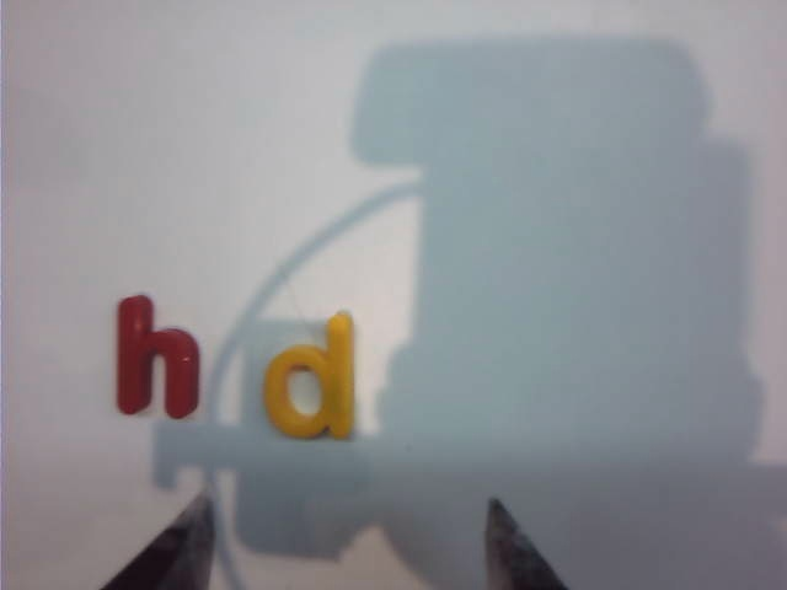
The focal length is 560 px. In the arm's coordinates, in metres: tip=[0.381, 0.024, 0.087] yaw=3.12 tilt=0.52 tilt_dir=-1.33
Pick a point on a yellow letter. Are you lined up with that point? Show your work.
Yellow letter: pixel (332, 365)
Going straight down, the gripper lands at: (399, 422)
Offset right in the picture ≈ -0.017 m
Offset up in the picture ≈ 0.016 m
Picture right, in the arm's axes = (cos(yaw), sin(yaw)) = (cos(3.12), sin(3.12)) = (-1.000, 0.022)
Picture up, in the arm's axes = (-sin(yaw), cos(yaw)) = (-0.022, -1.000)
Move = offset right * picture right + offset up * picture up = -0.017 * (-1.000, 0.022) + 0.016 * (-0.022, -1.000) = (0.017, -0.016) m
Target = tip + move = (0.381, 0.024) + (0.017, -0.016) = (0.398, 0.008) m
Distance to move = sqrt(0.017^2 + (-0.016)^2) = 0.023 m
Lined up (within 0.02 m)? 0.023 >= 0.02, so no
